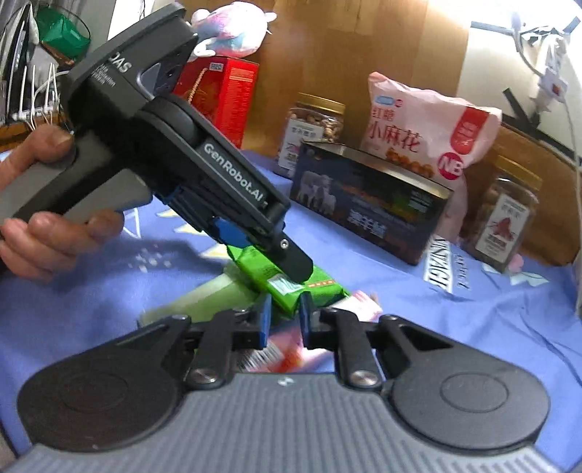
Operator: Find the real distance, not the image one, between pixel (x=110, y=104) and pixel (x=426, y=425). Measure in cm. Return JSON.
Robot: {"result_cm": 16.4}
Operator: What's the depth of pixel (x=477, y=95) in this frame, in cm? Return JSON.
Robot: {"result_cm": 34.2}
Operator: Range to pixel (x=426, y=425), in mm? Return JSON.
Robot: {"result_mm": 37}
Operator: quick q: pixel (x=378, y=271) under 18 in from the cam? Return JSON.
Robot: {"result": true}
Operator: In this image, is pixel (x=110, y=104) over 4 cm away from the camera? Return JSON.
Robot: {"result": true}
